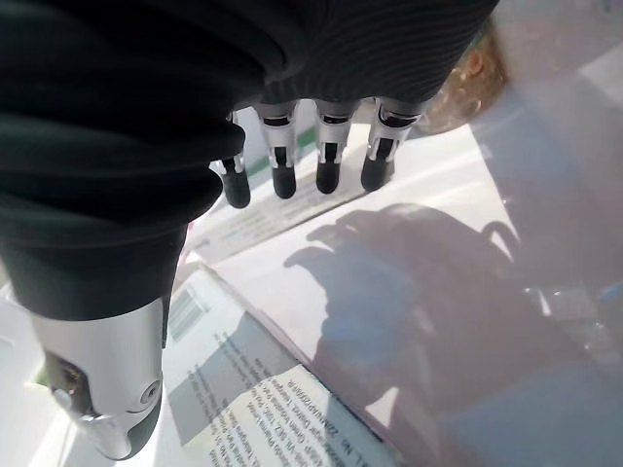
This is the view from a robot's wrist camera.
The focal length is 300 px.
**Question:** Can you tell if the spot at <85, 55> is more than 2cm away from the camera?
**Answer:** yes

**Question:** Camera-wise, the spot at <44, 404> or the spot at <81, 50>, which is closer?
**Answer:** the spot at <81, 50>

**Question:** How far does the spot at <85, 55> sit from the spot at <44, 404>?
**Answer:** ~36.0cm

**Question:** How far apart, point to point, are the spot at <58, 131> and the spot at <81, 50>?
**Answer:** ~1.1cm

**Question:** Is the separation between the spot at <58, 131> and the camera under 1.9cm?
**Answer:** no

